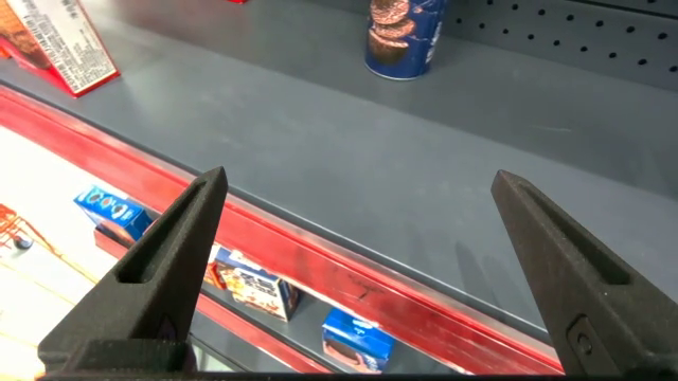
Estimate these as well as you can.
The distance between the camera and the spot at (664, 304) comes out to 7.3 cm.
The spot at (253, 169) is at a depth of 29.2 cm.
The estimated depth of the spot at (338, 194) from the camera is 28.0 cm.
